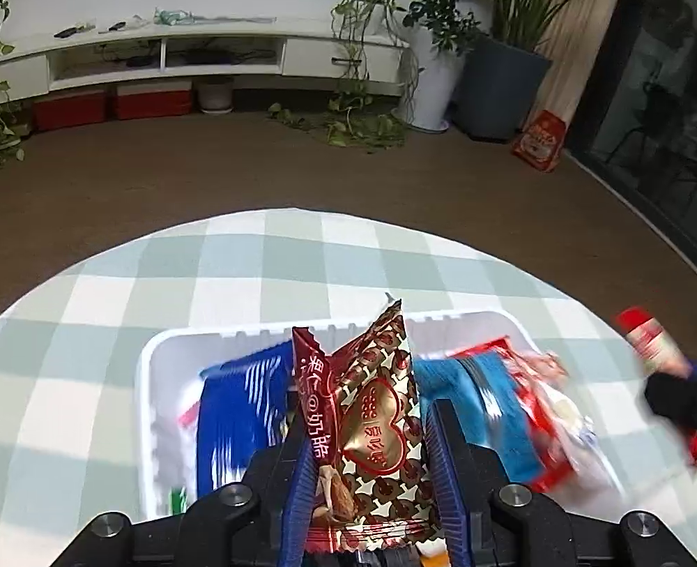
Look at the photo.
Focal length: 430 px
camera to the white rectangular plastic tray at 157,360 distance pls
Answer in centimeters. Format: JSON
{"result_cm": 23.5}

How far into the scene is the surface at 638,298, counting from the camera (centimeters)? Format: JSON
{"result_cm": 131.9}

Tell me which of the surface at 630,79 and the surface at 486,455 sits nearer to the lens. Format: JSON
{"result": "surface at 486,455"}

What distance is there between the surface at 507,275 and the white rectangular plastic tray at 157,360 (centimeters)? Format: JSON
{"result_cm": 33.0}

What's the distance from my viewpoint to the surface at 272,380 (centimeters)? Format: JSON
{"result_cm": 19.9}

